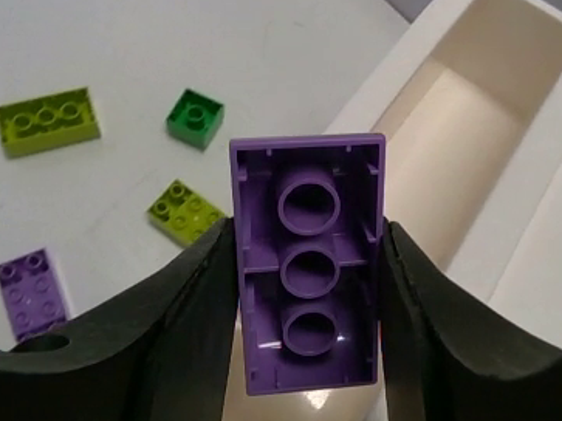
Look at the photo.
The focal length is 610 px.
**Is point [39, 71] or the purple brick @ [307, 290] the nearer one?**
The purple brick @ [307, 290].

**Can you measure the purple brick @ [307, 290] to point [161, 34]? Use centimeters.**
Around 40.6 cm.

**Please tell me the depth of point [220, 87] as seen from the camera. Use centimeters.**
Around 48.4 cm.

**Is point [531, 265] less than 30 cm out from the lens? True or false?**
True.

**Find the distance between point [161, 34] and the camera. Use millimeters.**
Around 497 mm.

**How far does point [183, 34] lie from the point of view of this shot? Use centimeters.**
Around 49.9 cm.

